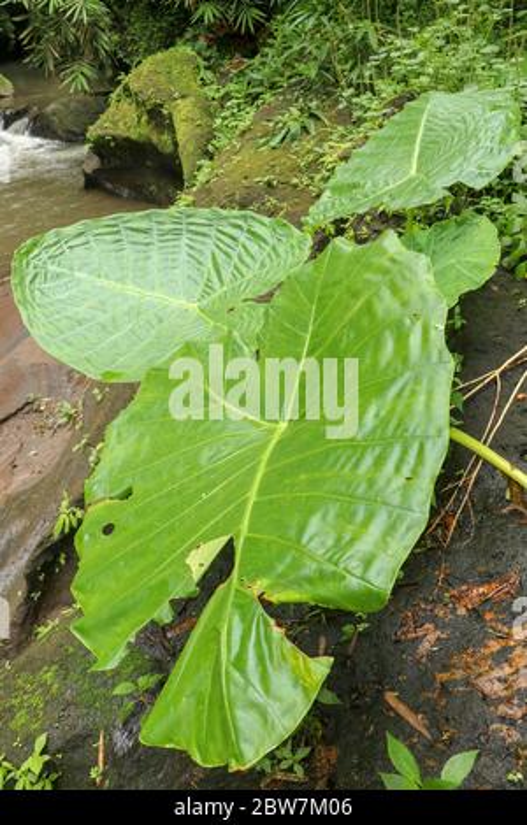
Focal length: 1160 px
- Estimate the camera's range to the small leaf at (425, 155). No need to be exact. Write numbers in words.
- two hundred forty-four centimetres
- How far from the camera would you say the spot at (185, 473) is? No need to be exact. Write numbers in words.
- one hundred ninety-four centimetres
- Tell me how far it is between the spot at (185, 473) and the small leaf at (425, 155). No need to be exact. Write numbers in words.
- ninety-four centimetres
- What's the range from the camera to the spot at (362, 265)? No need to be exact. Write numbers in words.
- one hundred ninety-three centimetres
